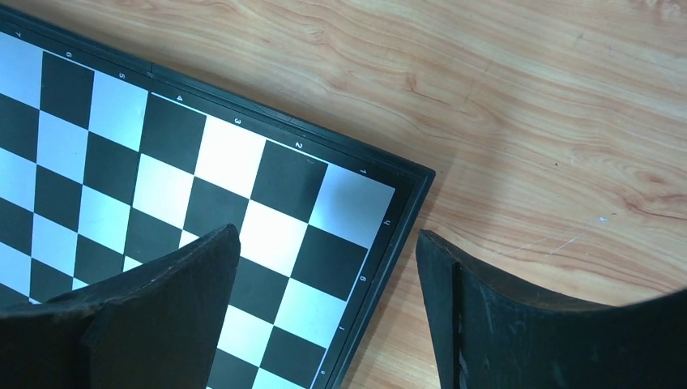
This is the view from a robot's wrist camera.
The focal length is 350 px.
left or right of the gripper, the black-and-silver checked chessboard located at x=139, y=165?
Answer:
left
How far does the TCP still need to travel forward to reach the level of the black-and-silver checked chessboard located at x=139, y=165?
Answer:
roughly 6.0 centimetres
